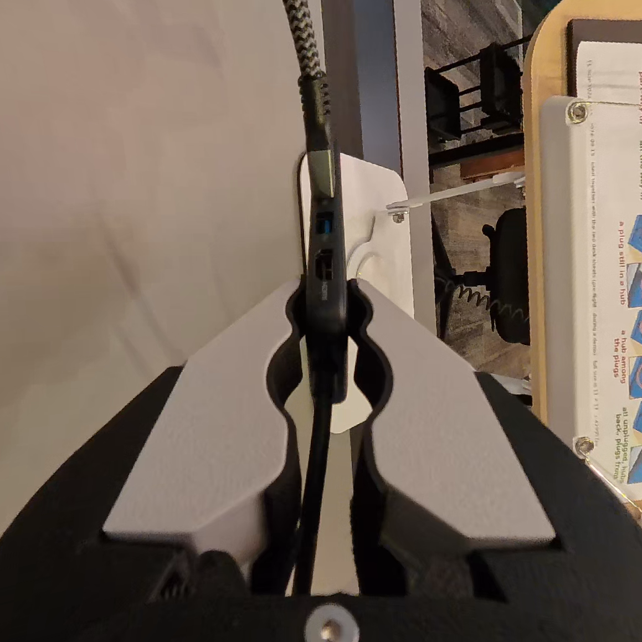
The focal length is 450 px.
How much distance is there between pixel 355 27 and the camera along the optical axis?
39.3 centimetres

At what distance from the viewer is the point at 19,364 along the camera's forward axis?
0.631 ft

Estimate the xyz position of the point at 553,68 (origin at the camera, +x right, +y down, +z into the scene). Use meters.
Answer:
(0.135, -0.145, 0.258)

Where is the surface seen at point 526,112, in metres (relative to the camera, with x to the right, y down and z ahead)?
(0.122, -0.124, 0.265)

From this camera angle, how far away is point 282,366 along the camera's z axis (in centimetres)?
10.0

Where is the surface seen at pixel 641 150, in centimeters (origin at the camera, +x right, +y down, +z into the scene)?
(19.1, -10.1, 26.4)

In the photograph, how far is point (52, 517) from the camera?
0.07 meters

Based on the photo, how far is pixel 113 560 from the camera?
6.0 centimetres

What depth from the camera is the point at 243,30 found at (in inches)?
11.52

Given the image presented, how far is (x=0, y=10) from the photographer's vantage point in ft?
0.62

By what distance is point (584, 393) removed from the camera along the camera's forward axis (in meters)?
0.26

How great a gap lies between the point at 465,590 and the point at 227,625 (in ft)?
0.10

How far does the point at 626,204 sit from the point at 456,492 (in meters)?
0.27

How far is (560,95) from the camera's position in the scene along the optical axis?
0.25 m
